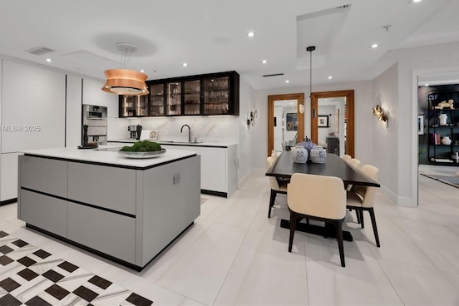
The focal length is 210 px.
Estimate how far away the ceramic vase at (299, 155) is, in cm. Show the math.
Opposite edges: (299, 145), (299, 163)
Physical span ≈ 26.3 cm
Span in the image = 163 − 145 = 18 px
Distance from the camera = focal length × physical span ÷ span in the image = 210 × 26.3 ÷ 18 = 306.8 cm
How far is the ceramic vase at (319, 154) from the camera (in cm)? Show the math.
Opposite edges: (318, 145), (318, 163)
Physical span ≈ 25.6 cm
Span in the image = 163 − 145 = 18 px
Distance from the camera = focal length × physical span ÷ span in the image = 210 × 25.6 ÷ 18 = 298.7 cm
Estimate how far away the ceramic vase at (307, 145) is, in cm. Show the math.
Opposite edges: (298, 143), (309, 153)
Physical span ≈ 23.0 cm
Span in the image = √((309 − 298)² + (153 − 143)²) = 15 px
Distance from the camera = focal length × physical span ÷ span in the image = 210 × 23.0 ÷ 15 = 322.0 cm
